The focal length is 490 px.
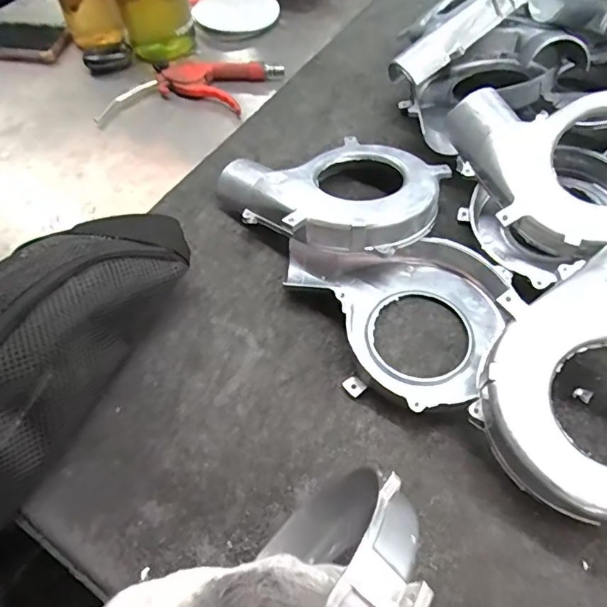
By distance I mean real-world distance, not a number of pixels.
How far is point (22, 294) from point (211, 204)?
0.217 m

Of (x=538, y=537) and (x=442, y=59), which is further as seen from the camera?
(x=442, y=59)

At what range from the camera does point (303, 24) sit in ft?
2.300

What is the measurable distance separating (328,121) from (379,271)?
0.226 metres

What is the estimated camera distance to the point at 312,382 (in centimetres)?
39.5

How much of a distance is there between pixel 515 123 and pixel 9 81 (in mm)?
615

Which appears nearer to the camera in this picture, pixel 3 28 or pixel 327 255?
pixel 327 255

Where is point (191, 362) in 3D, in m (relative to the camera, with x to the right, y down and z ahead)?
(-0.093, 0.049, 0.408)

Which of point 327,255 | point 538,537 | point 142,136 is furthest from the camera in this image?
point 142,136

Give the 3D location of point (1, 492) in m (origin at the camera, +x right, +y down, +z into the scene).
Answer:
(-0.199, 0.125, 0.324)

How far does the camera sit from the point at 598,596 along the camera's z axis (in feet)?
1.018

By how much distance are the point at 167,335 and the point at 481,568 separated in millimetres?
295

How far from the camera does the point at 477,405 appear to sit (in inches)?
13.61

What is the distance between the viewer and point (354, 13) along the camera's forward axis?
0.695m

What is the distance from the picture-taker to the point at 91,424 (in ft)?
1.250

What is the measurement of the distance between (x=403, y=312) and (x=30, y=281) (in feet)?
0.954

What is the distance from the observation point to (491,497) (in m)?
0.343

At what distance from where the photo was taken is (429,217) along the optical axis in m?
0.434

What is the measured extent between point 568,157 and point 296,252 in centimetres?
27.2

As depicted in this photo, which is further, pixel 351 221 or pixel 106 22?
pixel 106 22

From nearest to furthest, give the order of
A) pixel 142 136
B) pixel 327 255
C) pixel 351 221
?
pixel 351 221 < pixel 327 255 < pixel 142 136

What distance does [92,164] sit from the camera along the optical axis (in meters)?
0.555

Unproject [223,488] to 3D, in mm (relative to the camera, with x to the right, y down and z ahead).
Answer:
(-57, 133, 354)
